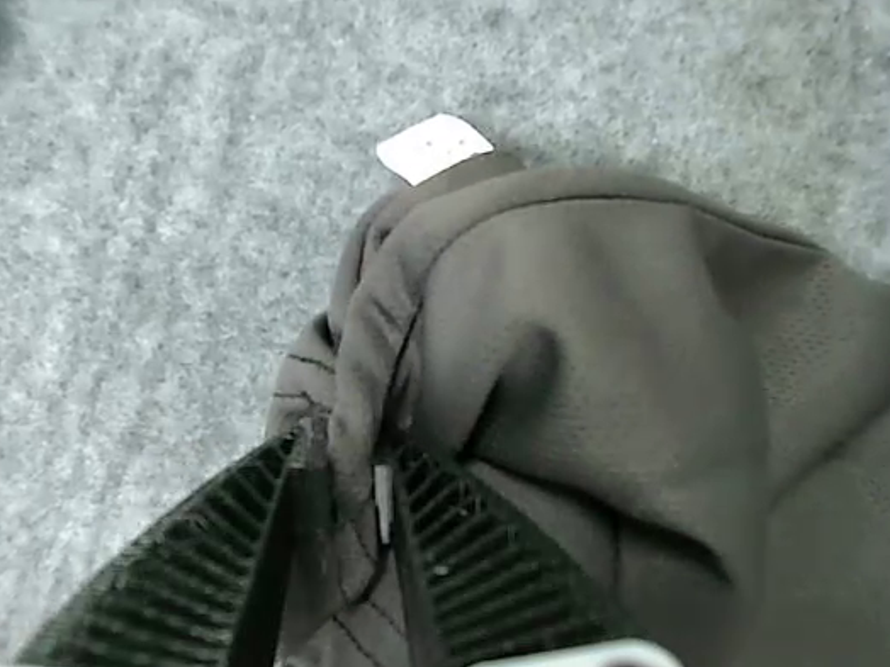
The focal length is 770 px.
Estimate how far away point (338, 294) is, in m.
0.138
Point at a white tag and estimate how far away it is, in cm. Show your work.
Position in the image: (442, 141)
Edges: (386, 167), (473, 128)
Apparent size = sqrt((473 - 386)^2 + (167 - 128)^2) = 95 px
True size: about 1.7 cm
Depth = focal length * true size / apparent size = 770 * 1.7 / 95 = 13.8 cm
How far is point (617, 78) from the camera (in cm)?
13.8
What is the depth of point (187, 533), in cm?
9.9
